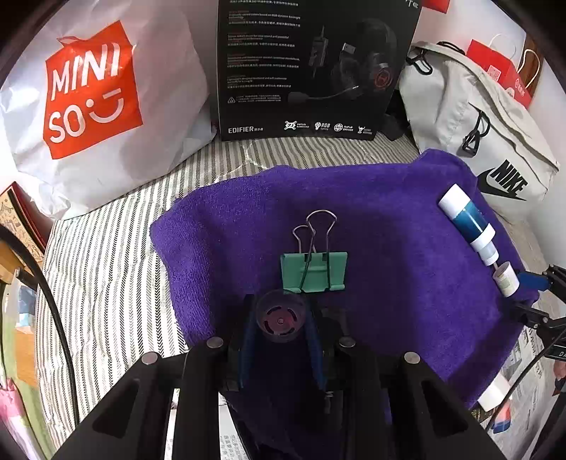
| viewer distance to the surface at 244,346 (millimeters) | 79 |
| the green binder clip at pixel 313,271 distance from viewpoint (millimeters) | 135 |
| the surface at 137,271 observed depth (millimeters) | 141 |
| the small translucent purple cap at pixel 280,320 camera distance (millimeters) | 117 |
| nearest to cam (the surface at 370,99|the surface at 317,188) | surface at 317,188 |
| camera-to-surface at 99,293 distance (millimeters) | 127 |
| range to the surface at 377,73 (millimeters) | 170 |
